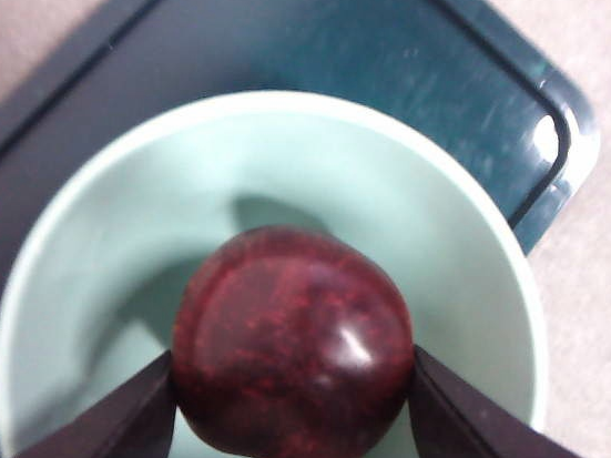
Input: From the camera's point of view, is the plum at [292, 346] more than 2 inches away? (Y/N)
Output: Y
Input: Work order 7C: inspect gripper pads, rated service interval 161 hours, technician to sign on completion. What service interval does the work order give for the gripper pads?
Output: The work order gives a service interval of 161 hours.
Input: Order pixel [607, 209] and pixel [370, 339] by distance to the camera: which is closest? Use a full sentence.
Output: Looking at pixel [607, 209] and pixel [370, 339], what sits nearer the lens is pixel [370, 339].
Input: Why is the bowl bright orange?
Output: It isn't; it's pale green.
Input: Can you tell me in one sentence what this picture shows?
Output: A gripper's two dark fingers are on either side of a shiny, dark red, plum-like fruit above a pale green bowl, with a dark tray-like object beneath on a light speckled surface.
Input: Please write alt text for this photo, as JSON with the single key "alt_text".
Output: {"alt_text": "Close-up from above of a dark red round fruit between two black gripper fingers, over a pale green bowl"}
